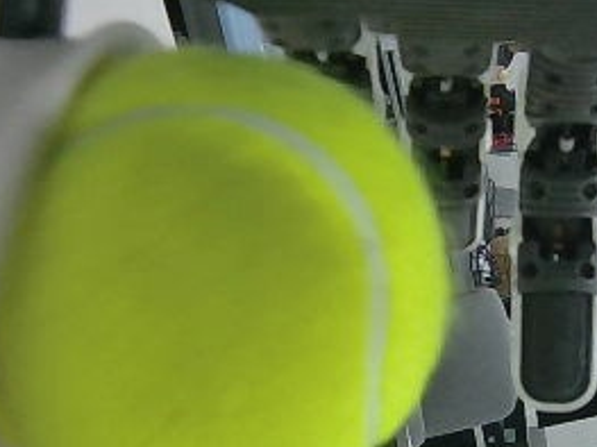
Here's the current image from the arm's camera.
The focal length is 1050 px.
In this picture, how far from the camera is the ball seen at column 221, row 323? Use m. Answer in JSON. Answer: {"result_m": 0.126}
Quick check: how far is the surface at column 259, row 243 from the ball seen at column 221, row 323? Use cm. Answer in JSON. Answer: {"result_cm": 1.1}
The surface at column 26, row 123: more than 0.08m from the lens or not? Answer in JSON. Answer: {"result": true}
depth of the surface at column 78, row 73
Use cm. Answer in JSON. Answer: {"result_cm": 13.9}
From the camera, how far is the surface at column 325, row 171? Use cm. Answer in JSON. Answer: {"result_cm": 12.7}
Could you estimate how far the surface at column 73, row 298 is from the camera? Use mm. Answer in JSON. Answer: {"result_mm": 129}
